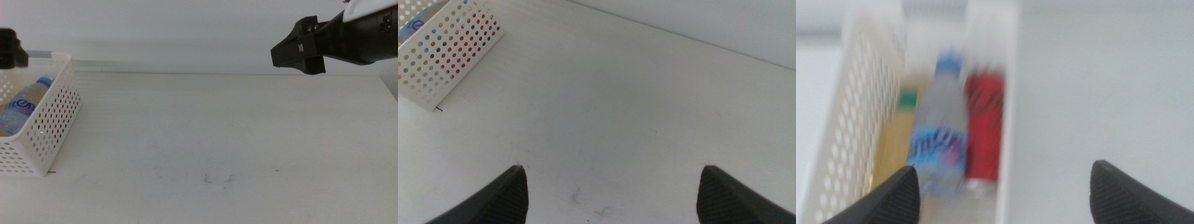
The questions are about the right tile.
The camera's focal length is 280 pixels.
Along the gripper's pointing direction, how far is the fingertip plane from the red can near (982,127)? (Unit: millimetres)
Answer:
Roughly 200 mm.
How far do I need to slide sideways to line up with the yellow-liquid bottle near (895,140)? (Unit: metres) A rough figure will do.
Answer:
That's 0.13 m to the left.
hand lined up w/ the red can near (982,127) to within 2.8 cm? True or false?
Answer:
false
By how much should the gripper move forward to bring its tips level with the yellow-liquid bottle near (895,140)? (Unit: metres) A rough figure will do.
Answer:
I'd say 0.23 m.
